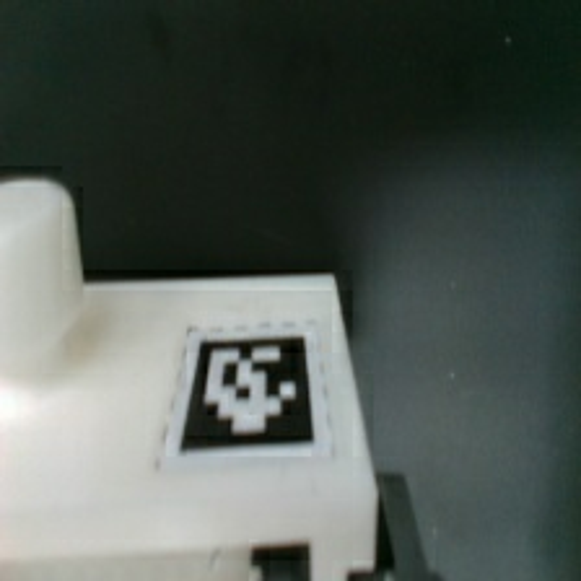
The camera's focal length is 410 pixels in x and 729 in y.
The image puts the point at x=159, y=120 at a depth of 91 millimeters.
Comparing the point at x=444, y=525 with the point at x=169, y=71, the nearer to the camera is the point at x=169, y=71.
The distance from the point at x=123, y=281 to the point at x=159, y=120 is 25 millimeters.
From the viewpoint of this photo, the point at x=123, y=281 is 99 millimeters away.
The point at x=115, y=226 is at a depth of 96 millimeters.
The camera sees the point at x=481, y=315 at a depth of 100 millimeters.
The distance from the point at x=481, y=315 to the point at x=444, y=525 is 36 millimeters.
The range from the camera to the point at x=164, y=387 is 70 millimeters.
